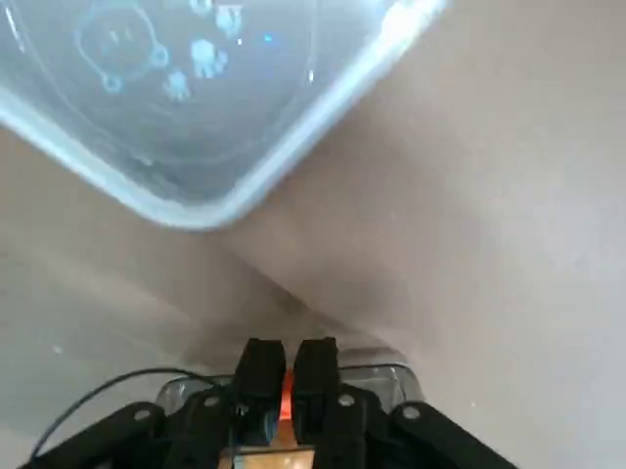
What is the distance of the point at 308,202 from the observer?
0.494 feet

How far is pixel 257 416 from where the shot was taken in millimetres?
112

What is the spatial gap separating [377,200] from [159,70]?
9.0cm

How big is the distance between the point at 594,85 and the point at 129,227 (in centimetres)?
18.2

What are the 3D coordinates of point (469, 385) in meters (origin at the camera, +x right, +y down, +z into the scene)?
(0.087, 0.084, 0.214)

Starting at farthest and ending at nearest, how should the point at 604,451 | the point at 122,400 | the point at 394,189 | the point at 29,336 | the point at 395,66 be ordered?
the point at 604,451, the point at 122,400, the point at 29,336, the point at 394,189, the point at 395,66

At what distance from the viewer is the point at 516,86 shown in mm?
132

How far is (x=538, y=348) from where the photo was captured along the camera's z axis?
202 millimetres

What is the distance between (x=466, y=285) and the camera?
17.7 centimetres

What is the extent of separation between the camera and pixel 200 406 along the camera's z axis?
0.326 ft

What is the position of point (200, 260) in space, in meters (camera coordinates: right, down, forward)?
(-0.049, 0.009, 0.161)

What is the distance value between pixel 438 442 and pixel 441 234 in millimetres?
93

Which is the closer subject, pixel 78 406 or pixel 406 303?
pixel 406 303

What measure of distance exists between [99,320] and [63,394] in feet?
0.195

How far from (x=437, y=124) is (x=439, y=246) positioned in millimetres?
54

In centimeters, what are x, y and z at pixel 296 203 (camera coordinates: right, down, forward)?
(-0.8, -1.4, 15.0)

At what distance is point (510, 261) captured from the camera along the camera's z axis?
0.171m

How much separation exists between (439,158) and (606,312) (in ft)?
0.429

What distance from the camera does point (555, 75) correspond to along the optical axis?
0.431 ft

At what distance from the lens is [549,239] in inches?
6.56

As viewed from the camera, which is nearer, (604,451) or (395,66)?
(395,66)

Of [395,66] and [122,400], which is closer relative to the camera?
[395,66]

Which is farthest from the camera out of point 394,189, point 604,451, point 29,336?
point 604,451
